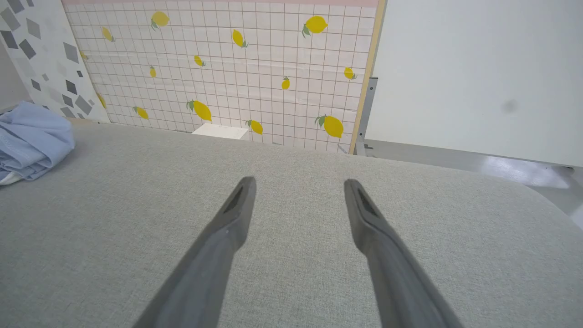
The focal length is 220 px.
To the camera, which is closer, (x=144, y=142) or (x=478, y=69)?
(x=144, y=142)

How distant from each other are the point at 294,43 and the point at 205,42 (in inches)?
13.70

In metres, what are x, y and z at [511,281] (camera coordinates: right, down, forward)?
(0.232, 0.124, 0.225)

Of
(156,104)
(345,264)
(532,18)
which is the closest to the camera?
(345,264)

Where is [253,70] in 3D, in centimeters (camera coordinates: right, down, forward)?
(-14.5, -36.1, 86.4)

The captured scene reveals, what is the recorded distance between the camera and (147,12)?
82.4cm

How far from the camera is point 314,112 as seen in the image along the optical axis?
2.975 feet

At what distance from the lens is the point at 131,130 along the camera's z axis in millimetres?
494

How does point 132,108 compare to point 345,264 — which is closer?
point 345,264

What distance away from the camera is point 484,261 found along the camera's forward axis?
243mm

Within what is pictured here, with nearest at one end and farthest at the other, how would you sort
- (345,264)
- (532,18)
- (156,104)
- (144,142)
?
(345,264) → (144,142) → (532,18) → (156,104)

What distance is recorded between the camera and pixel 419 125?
3.366 feet

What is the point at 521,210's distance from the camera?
32.6 centimetres

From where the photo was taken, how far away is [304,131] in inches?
37.92

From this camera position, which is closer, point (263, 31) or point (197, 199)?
point (197, 199)

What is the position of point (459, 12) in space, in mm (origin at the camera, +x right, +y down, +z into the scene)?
(605, -544, 777)

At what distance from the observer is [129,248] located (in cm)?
23.8

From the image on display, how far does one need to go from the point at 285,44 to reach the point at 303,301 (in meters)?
0.806

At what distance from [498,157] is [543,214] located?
92.7cm

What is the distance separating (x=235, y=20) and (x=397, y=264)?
0.922 metres

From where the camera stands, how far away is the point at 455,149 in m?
1.048

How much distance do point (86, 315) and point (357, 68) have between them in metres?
0.865

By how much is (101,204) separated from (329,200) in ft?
1.002
